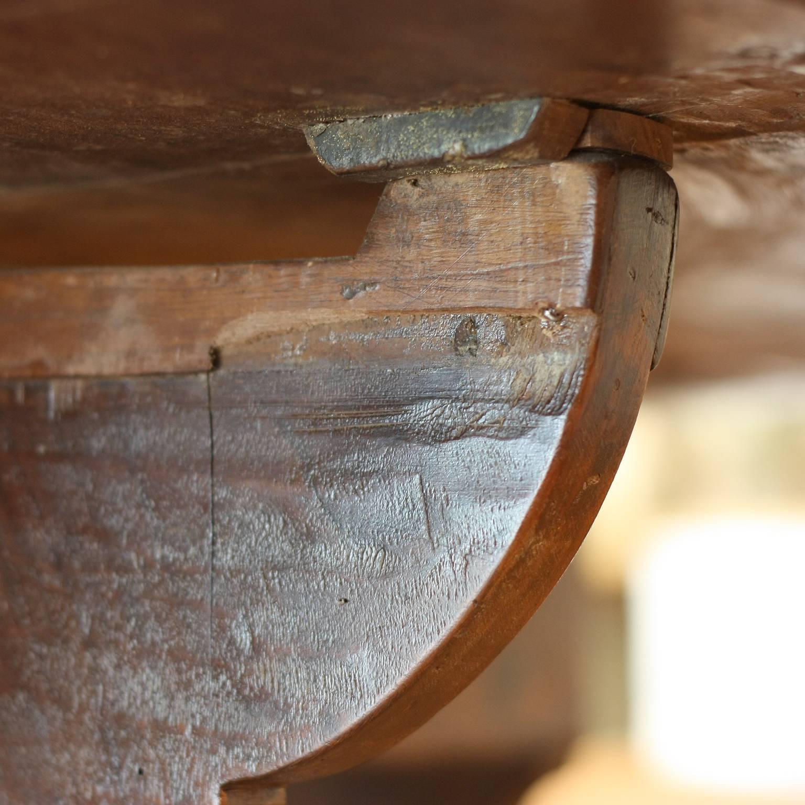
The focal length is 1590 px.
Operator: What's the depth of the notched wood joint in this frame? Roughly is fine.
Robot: 32 centimetres
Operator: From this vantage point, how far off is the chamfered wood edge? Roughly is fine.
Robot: 33 centimetres
